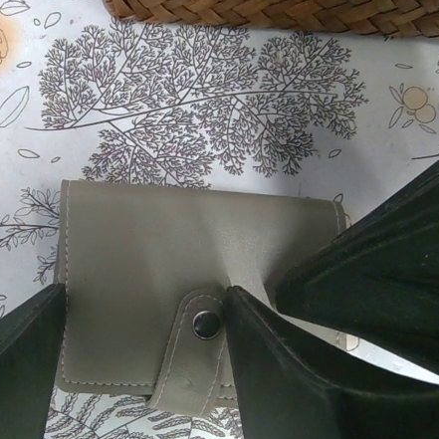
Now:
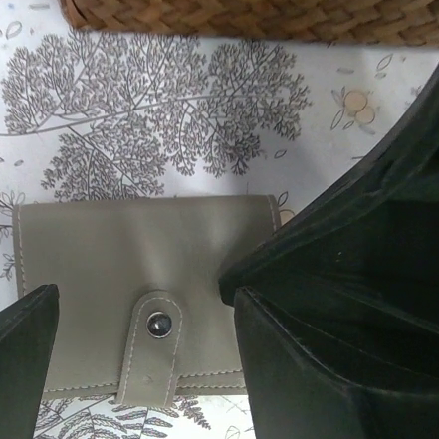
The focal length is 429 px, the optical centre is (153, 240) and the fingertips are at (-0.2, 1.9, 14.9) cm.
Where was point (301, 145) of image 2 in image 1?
[356, 144]
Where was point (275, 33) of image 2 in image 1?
[331, 24]
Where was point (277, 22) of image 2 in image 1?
[335, 12]
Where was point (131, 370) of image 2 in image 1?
[171, 372]
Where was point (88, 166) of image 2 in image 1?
[129, 164]
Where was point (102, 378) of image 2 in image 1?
[137, 378]
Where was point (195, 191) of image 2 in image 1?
[244, 192]
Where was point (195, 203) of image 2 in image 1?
[252, 200]
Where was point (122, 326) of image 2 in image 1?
[166, 324]
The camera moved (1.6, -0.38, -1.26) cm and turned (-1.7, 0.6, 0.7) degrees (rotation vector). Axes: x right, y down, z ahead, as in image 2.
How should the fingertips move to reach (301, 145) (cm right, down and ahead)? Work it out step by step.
Match in image 1: (356, 144)
Lens distortion: small
Without the rotation = (356, 144) rotated by (1.7, -0.6, -0.7) degrees = (351, 129)
Parallax in x = 351 - 301 = 50 px
Pixels from centre = 351 - 153 = 198 px
Depth = (focal length · move right - pixels from centre · move ahead) / parallax = (429 · 1.6 - 198 · (-1.26)) / 50 = (686.4 - (-249.48)) / 50 = 935.88 / 50 = 18.7 cm
Right of the camera = (x - centre x) · depth / focal length = (301 - 153) · 18.7 / 429 = 6.5 cm
Down from the camera = (y - centre y) · depth / focal length = (145 - 240) · 18.7 / 429 = -4.1 cm
From the fingertips = (right, down, depth) - fingertips = (6.5, -4.1, 18.7) - (-0.2, 1.9, 14.9) = (6.7, -6.0, 3.8) cm
Between the fingers? no
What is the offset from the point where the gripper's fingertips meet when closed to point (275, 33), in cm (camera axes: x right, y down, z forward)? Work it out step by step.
Match in image 1: (331, 24)
Lens distortion: small
Without the rotation = (331, 24) rotated by (1.7, -0.6, -0.7) degrees = (326, 7)
Parallax in x = 326 - 275 = 51 px
Pixels from centre = 326 - 153 = 173 px
Depth = (focal length · move right - pixels from centre · move ahead) / parallax = (429 · 1.6 - 173 · (-1.26)) / 51 = (686.4 - (-217.98)) / 51 = 904.38 / 51 = 17.7 cm
Right of the camera = (x - centre x) · depth / focal length = (275 - 153) · 17.7 / 429 = 5.0 cm
Down from the camera = (y - centre y) · depth / focal length = (33 - 240) · 17.7 / 429 = -8.5 cm
From the fingertips = (right, down, depth) - fingertips = (5.0, -8.5, 17.7) - (-0.2, 1.9, 14.9) = (5.2, -10.4, 2.8) cm
Between the fingers? no
